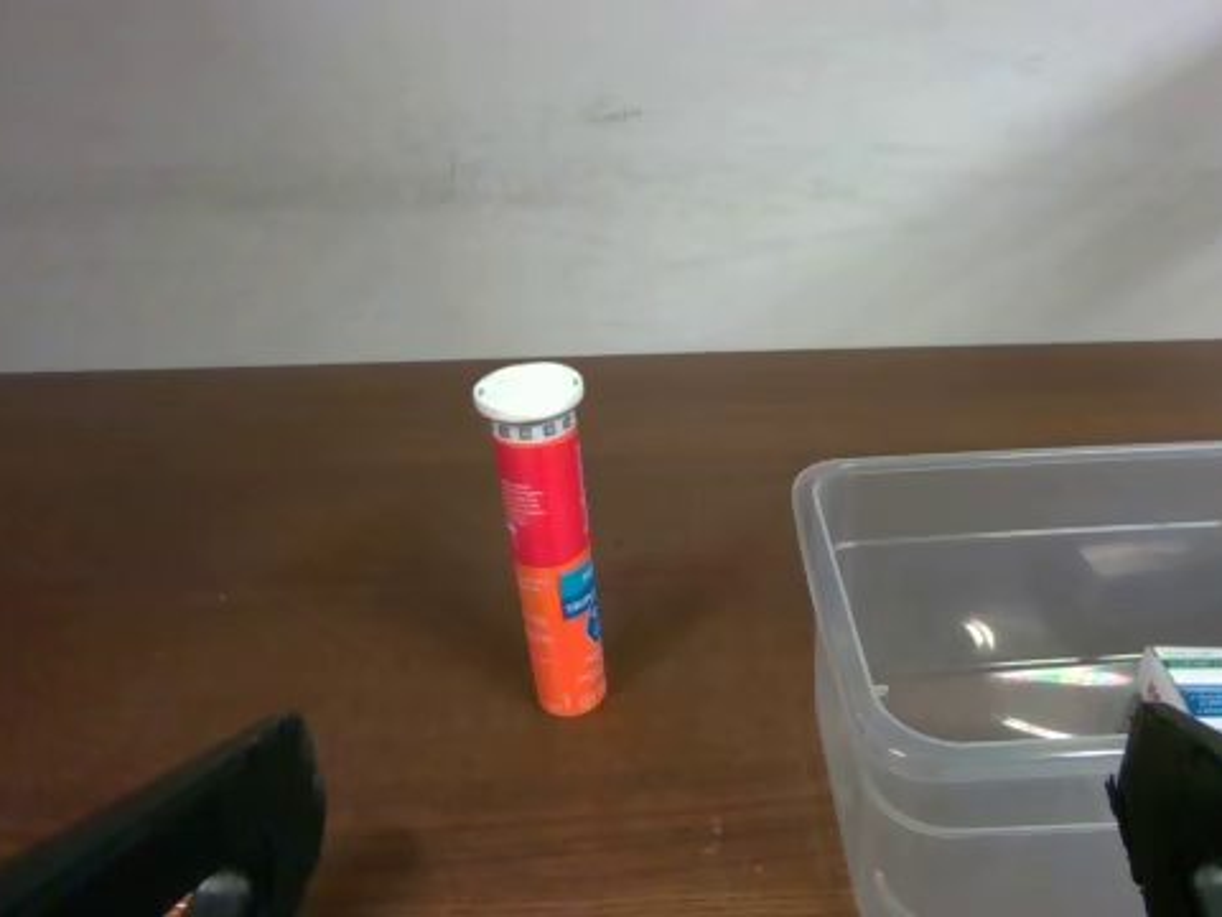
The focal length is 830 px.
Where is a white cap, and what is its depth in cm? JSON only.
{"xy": [525, 393], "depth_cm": 26.3}
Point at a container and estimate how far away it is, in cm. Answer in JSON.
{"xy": [1011, 564], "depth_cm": 31.6}
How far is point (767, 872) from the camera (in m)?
0.268
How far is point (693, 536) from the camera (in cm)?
42.9
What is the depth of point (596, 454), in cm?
50.3
